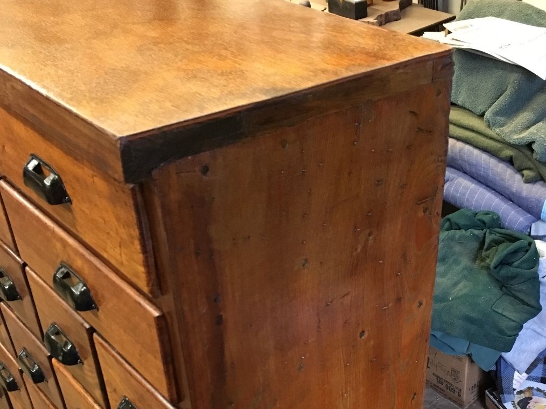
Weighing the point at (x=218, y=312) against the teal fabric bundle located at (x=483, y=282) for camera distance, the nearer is the point at (x=218, y=312).
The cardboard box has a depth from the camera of 279 centimeters.
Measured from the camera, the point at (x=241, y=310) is 153 centimeters away.
